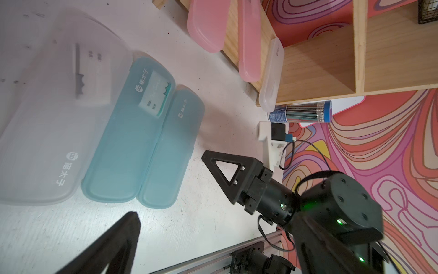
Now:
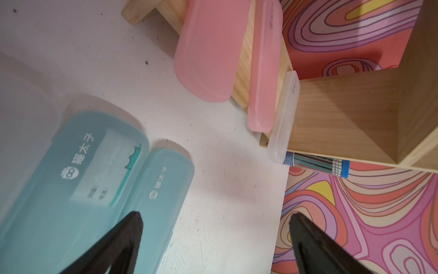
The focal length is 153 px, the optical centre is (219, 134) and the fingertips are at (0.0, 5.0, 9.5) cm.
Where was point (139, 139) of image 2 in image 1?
[169, 79]
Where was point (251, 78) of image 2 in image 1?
[239, 40]
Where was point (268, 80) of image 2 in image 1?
[251, 41]
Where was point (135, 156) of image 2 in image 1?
[168, 88]
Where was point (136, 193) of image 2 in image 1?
[170, 113]
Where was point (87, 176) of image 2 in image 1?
[146, 93]
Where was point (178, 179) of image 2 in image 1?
[194, 110]
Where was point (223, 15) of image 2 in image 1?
out of view
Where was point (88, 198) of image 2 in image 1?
[147, 106]
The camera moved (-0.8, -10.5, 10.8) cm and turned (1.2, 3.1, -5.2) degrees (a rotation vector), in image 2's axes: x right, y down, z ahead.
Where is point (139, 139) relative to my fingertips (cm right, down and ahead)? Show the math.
Match in image 1: (169, 79)
Lens distortion: small, but non-square pixels can throw off triangulation
Depth by eye ≈ 17.2 cm
Right of the camera = (x - centre x) * depth / focal length = (139 - 219) * 17.2 / 153 = -9.0 cm
Down from the camera = (y - centre y) * depth / focal length = (139 - 134) * 17.2 / 153 = 0.6 cm
Offset = (right, down, depth) - fingertips = (-9.0, 0.6, 17.2) - (0.0, 5.0, 9.5) = (-9.0, -4.4, 7.7) cm
If I closed now, would that point be between the fingertips? no
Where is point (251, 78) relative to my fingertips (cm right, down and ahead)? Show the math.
Match in image 1: (239, 40)
Lens distortion: small, but non-square pixels can throw off triangulation
Depth by eye ≈ 24.5 cm
Right of the camera ≈ 5.1 cm
Down from the camera ≈ -8.4 cm
Offset = (right, down, depth) - fingertips = (5.1, -8.4, 24.5) - (0.0, 5.0, 9.5) = (5.1, -13.4, 15.0) cm
If I closed now, would that point be between the fingertips? no
